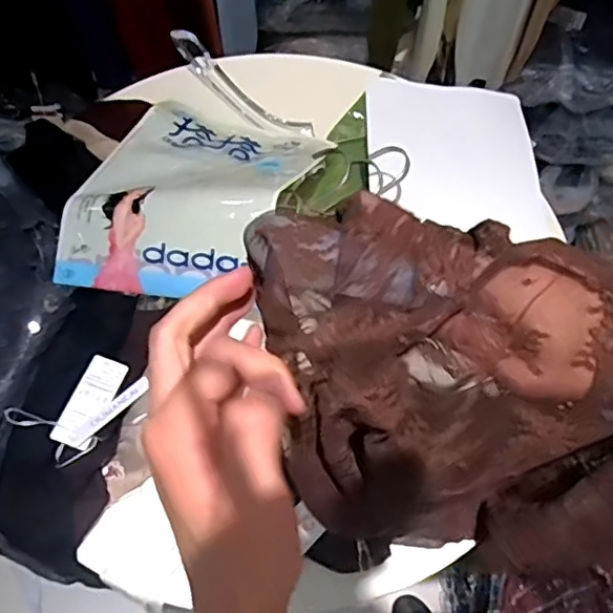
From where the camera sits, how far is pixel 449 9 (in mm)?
996

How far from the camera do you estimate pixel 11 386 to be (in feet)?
2.035

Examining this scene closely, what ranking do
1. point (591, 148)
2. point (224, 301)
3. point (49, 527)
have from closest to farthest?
point (224, 301) < point (49, 527) < point (591, 148)

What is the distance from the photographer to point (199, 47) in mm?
849

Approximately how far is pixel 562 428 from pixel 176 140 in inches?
22.48

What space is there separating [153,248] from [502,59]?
75.5cm

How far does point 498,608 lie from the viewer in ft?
3.843

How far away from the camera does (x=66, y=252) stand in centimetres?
63.9

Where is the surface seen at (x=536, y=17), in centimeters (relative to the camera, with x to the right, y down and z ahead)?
(37.1, -46.5, 100.7)

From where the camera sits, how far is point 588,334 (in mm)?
288

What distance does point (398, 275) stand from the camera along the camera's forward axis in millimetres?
304

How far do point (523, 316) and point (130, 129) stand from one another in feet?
1.887

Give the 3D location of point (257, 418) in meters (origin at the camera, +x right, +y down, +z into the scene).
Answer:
(-0.017, 0.039, 0.217)

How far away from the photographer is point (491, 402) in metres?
0.312

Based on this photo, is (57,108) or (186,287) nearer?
(186,287)

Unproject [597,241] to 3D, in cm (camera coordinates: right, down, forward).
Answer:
(74.8, -16.6, 160.8)

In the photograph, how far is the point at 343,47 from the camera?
3.805 ft

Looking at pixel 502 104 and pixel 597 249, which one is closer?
pixel 502 104

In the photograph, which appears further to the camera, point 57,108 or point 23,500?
point 57,108

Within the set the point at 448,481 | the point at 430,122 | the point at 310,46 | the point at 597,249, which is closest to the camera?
the point at 448,481

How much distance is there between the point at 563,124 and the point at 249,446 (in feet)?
4.043

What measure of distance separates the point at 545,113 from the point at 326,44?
0.455m

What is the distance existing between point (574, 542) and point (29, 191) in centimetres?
65.0
